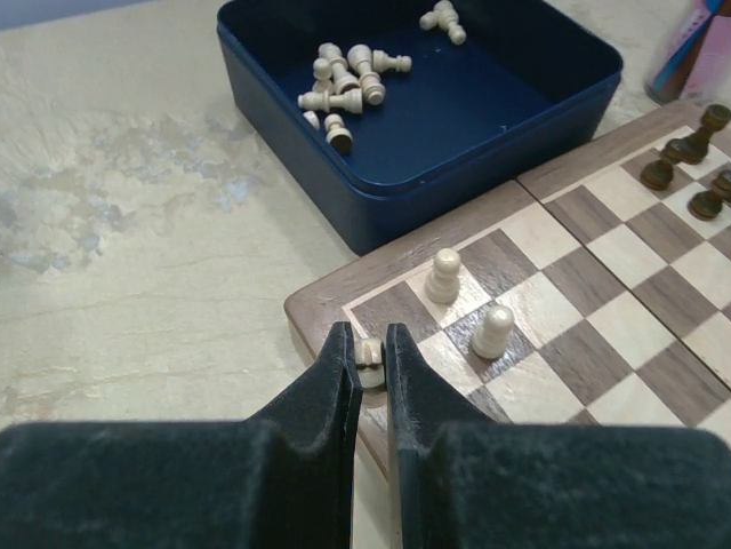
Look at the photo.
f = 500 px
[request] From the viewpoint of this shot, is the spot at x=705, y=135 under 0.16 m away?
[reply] no
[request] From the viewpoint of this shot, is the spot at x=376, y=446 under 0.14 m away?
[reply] no
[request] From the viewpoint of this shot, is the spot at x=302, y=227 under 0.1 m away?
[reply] no
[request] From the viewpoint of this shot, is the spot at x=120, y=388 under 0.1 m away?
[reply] no
